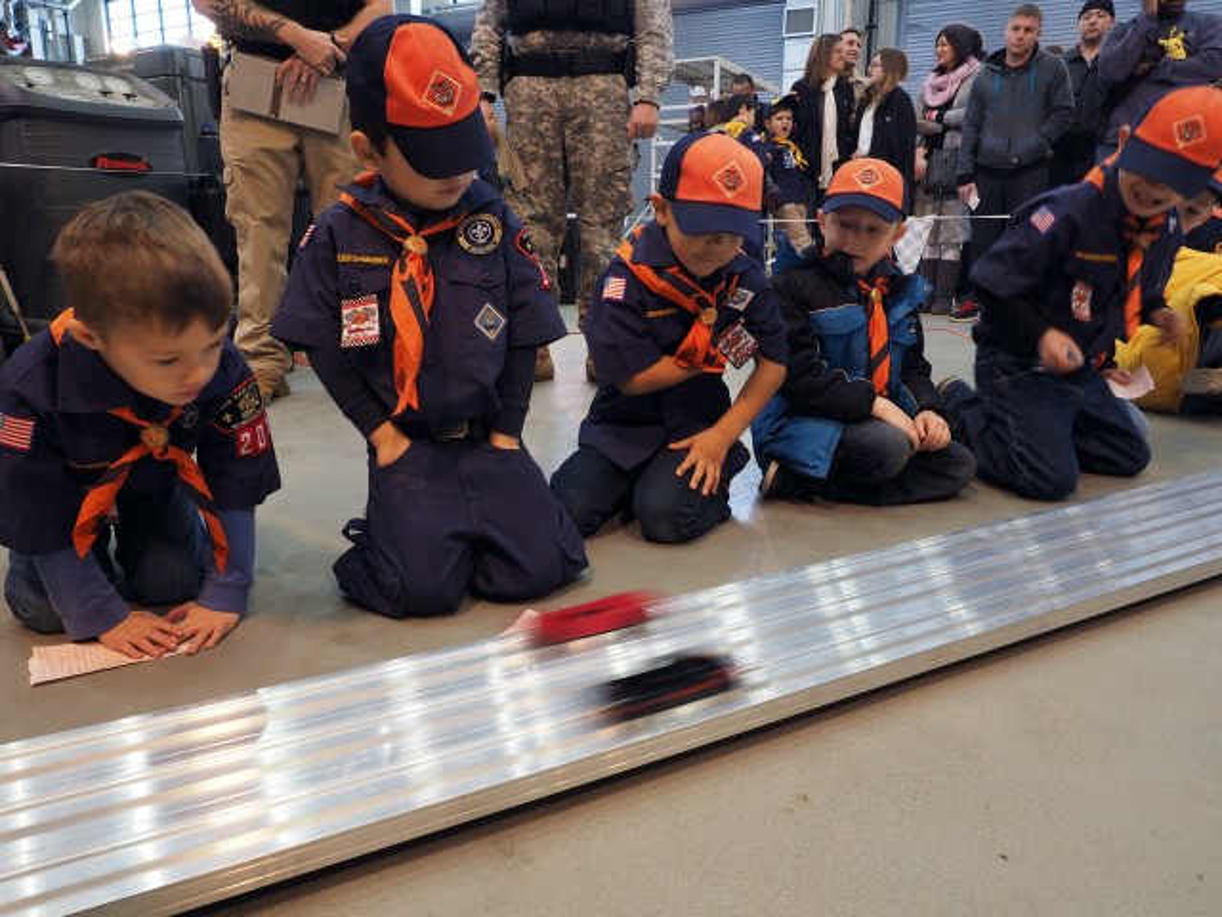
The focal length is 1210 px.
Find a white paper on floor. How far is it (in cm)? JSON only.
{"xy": [83, 660], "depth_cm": 172.4}
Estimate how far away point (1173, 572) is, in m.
1.965
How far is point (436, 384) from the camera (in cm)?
194.1
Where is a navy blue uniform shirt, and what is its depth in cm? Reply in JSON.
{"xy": [459, 316], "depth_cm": 194.4}
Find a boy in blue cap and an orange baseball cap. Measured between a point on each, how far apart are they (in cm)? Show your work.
Boy in blue cap: at (432, 342), depth ≈ 194.1 cm
Orange baseball cap: at (421, 94), depth ≈ 176.2 cm
Gap across the image ≈ 34.5 cm
Depth gap = 194.1 − 176.2 = 17.9 cm
Total distance = √(gap across the image² + depth gap²) = √(34.5² + 17.9²) = 38.9 cm
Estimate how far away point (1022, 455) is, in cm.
250.1
